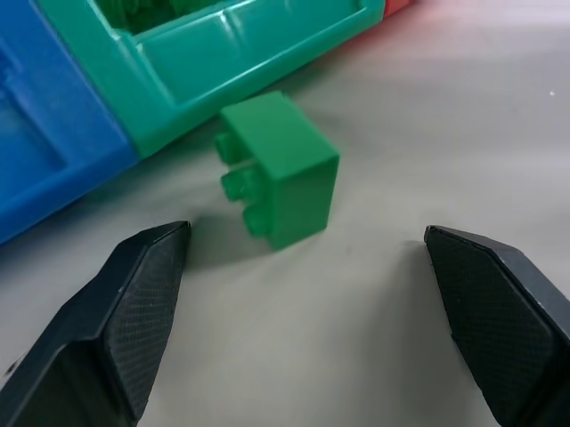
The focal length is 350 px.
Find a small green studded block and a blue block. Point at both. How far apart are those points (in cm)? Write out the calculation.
Small green studded block: at (281, 162), depth ~ 8.2 cm
Blue block: at (64, 144), depth ~ 8.2 cm
Difference in the image plane ~ 5.2 cm
Depth difference = 8.2 - 8.2 = 0.0 cm
Straight-line distance = sqrt(difference in the image plane**2 + depth difference**2) = sqrt(5.2**2 + 0.0**2) = 5.2 cm
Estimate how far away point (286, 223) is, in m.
0.09
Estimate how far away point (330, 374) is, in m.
0.08
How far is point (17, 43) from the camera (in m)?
0.08
